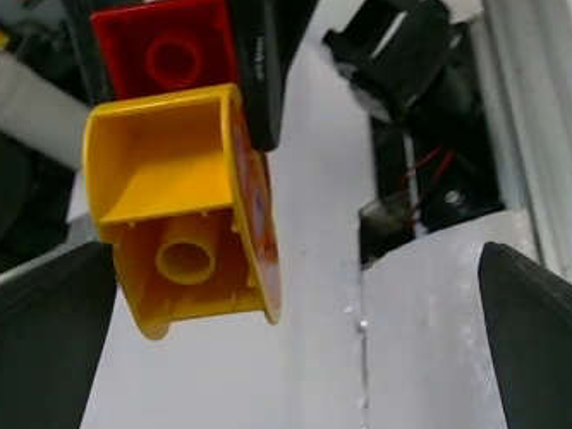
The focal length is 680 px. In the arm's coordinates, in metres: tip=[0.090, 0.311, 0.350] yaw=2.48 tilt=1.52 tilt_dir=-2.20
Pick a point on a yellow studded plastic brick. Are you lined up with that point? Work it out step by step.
Yellow studded plastic brick: pixel (177, 184)
Going straight down, the gripper lands at: (294, 256)
Error right in the image ≈ -0.010 m
Error up in the image ≈ 0.008 m
Image right, in the arm's axes = (cos(yaw), sin(yaw)) = (cos(2.48), sin(2.48)) = (-0.789, 0.614)
Image up, in the arm's axes = (-sin(yaw), cos(yaw)) = (-0.614, -0.789)
Move = error right · image right + error up · image up = -0.010 · (-0.789, 0.614) + 0.008 · (-0.614, -0.789) = (0.003, -0.012) m
New position = tip + move = (0.090, 0.311) + (0.003, -0.012) = (0.093, 0.299) m
Distance to move = √(0.003² + (-0.012)²) = 0.012 m
Lined up (within 0.02 m)? 0.012 < 0.02, so yes
